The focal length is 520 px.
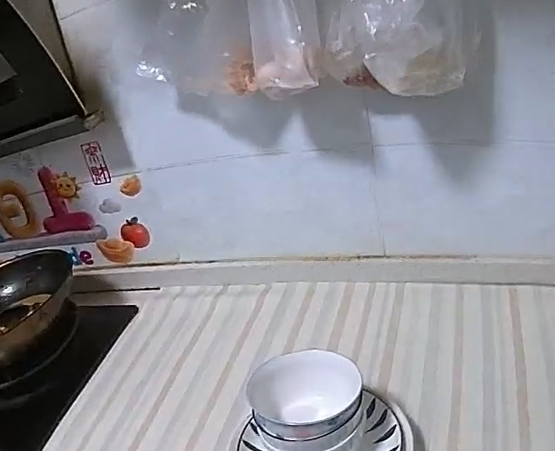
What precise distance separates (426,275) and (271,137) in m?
0.318

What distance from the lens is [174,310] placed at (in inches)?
34.44

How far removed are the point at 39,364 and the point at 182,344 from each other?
23.1cm

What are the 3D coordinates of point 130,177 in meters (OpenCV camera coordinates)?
(-0.250, -0.089, 0.869)

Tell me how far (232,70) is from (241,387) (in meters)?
0.420

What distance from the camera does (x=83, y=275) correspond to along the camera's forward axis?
39.42 inches

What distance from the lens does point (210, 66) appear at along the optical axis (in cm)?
65.4

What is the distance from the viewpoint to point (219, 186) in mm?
834

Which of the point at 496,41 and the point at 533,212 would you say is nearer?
the point at 496,41

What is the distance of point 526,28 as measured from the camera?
0.583m

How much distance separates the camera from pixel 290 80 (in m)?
0.596

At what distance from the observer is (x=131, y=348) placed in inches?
31.63

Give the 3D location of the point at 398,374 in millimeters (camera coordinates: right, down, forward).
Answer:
(156, 189, 636)

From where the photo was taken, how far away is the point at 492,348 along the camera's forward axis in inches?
25.21

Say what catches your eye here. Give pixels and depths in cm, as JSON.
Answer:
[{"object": "striped beige counter cloth", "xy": [527, 384], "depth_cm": 57.2}]

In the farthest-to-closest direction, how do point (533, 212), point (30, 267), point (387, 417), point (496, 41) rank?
point (30, 267), point (533, 212), point (496, 41), point (387, 417)

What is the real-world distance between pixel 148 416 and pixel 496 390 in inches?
18.20

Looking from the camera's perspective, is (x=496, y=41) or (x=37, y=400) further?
(x=37, y=400)
